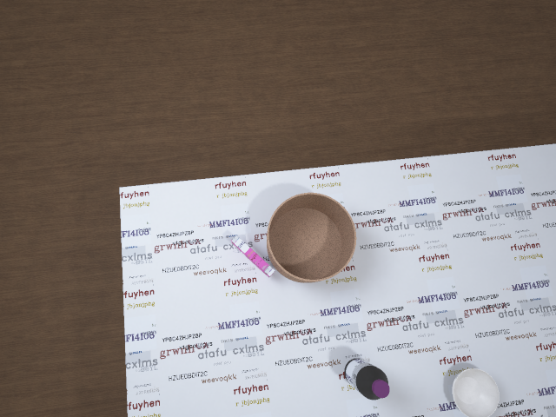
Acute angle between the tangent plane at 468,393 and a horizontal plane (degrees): 0°
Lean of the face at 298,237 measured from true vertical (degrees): 90°
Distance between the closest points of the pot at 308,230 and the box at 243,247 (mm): 7 mm
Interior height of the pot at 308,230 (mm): 122 mm
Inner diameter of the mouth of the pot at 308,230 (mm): 184 mm
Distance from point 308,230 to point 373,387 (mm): 378 mm
